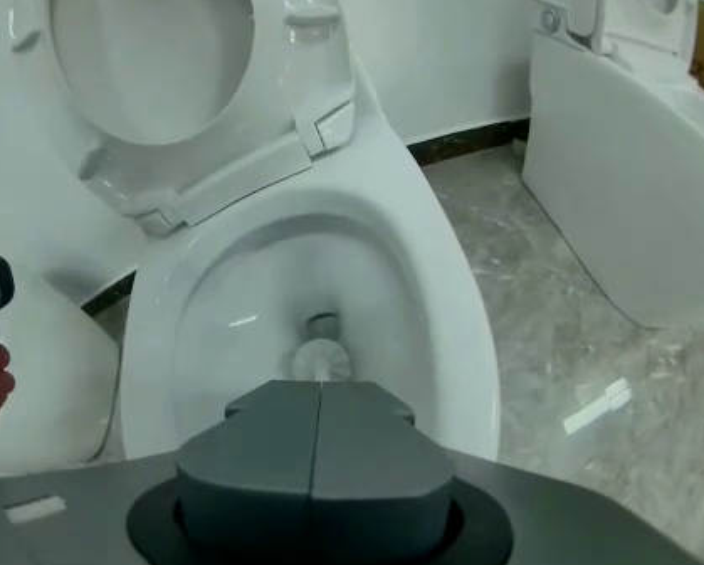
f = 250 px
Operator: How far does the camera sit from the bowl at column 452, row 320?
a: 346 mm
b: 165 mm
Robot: b
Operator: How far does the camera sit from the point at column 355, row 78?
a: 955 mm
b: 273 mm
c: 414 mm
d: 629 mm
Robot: b
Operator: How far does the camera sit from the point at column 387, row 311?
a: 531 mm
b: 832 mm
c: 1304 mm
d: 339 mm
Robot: d
